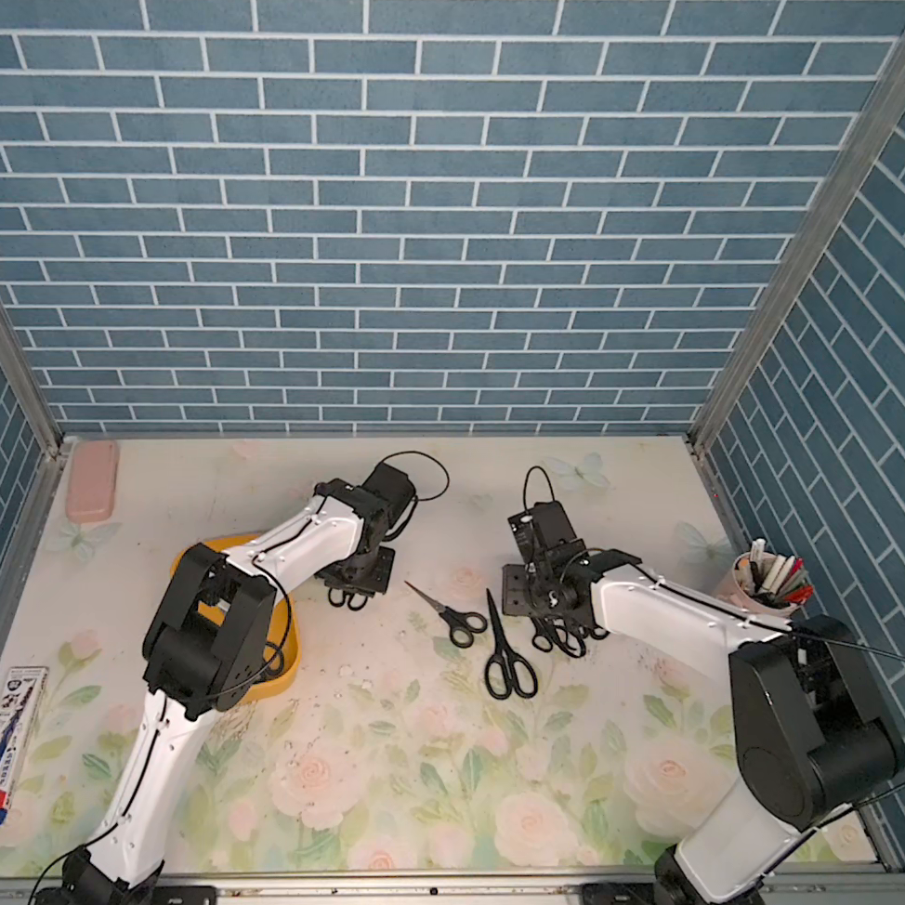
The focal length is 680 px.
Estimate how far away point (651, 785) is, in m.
0.855
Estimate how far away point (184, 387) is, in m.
1.191
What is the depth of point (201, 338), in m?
1.108
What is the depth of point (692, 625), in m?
0.559
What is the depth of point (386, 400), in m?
1.218
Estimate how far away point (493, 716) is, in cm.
90.9
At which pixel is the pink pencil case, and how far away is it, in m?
(91, 482), 1.136 m
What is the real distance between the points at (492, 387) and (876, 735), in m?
0.804
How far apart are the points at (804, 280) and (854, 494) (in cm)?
33.0
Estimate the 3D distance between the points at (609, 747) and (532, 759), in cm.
10.2
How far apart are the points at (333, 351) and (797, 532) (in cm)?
76.3
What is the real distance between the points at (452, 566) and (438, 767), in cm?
30.7
